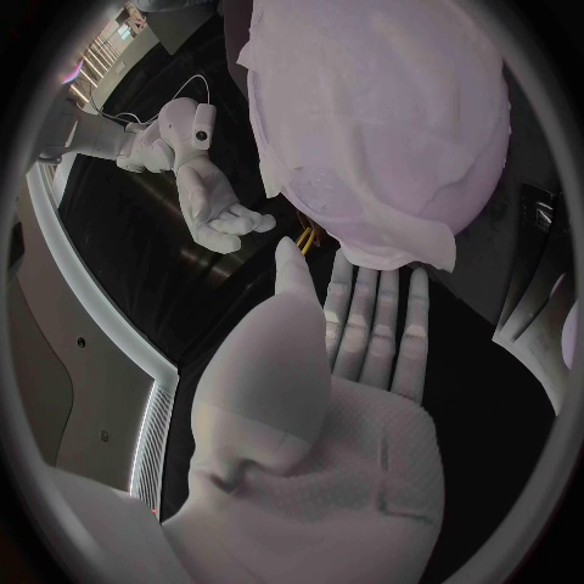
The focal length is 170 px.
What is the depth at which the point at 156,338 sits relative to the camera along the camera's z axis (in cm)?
117.2

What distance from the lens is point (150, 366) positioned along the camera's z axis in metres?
1.051

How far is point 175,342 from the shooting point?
4.152ft

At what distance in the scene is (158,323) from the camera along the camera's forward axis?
112.5 cm

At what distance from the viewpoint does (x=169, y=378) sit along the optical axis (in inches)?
46.63

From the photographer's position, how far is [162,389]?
1.076 m

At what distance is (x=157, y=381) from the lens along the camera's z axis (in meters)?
1.061
